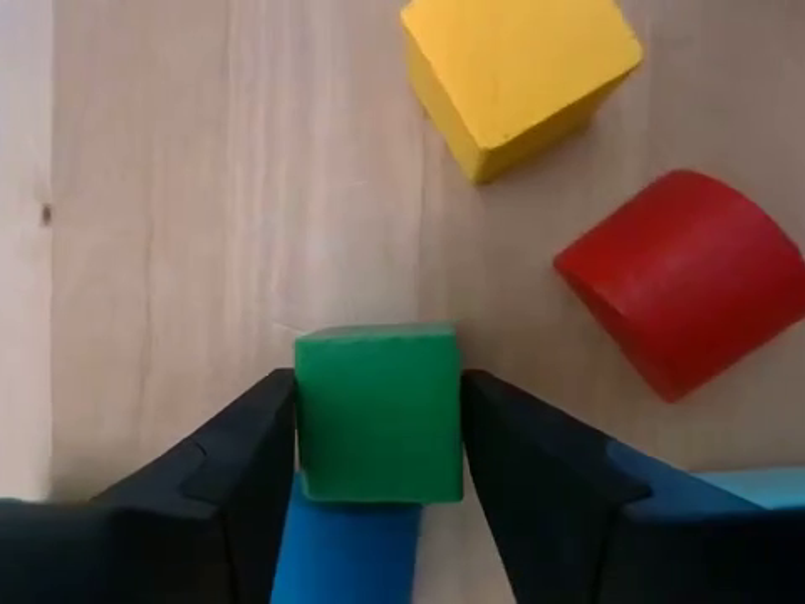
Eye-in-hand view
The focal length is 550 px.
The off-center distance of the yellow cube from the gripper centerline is 2 cm right.
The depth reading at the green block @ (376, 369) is 9 cm.
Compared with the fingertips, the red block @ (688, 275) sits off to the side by 5 cm right.
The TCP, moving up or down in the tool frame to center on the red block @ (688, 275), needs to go 3 cm up.
